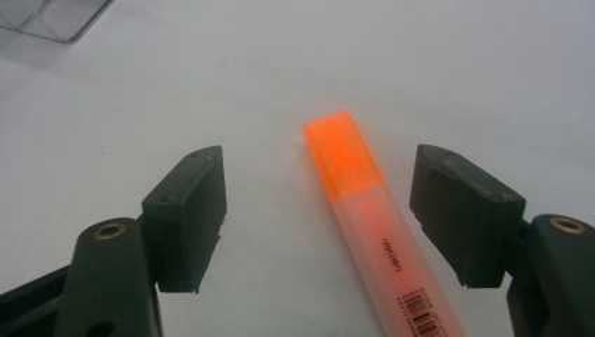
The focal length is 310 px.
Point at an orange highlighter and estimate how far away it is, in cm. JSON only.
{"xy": [414, 311], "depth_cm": 10.5}
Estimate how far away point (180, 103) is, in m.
0.169
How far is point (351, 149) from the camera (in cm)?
13.2
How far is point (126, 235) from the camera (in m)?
0.064
